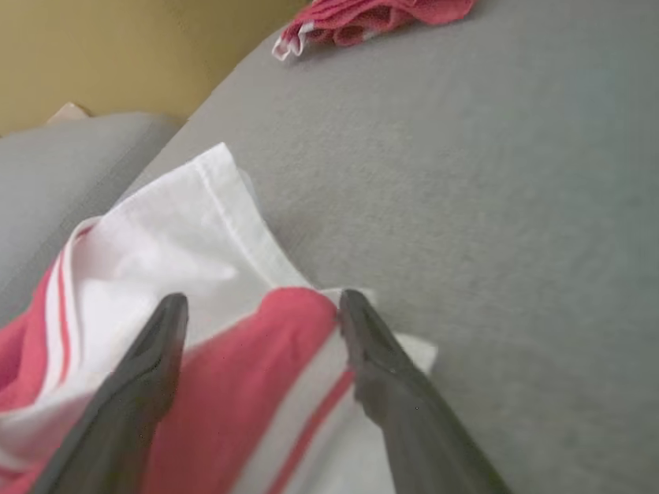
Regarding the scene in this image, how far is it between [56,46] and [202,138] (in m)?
0.55

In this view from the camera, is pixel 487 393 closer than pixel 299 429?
No

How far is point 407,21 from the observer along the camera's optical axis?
33.3cm

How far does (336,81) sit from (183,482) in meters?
0.29

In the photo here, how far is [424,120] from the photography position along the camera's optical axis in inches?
9.36

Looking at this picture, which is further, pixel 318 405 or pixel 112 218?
pixel 112 218

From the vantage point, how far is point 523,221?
0.577 ft

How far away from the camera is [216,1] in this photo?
54.0cm

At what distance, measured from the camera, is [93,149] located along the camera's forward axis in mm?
531

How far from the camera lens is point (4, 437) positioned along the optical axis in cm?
7.3

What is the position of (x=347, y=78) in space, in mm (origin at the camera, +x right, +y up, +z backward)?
(12, 128, -306)

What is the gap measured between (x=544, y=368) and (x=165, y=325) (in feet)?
0.40

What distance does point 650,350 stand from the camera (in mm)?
135

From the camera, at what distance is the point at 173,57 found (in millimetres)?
556

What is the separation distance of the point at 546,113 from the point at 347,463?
0.654 ft

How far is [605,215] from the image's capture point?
0.17m

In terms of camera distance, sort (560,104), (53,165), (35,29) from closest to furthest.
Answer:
(560,104)
(53,165)
(35,29)

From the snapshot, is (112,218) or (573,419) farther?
(112,218)

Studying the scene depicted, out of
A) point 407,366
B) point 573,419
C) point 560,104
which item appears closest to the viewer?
point 407,366

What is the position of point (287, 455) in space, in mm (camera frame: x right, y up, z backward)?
(-10, -51, -90)

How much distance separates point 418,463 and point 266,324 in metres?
0.05

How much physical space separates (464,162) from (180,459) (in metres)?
0.18

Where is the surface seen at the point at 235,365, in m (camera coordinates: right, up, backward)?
(-0.023, -0.030, -0.092)
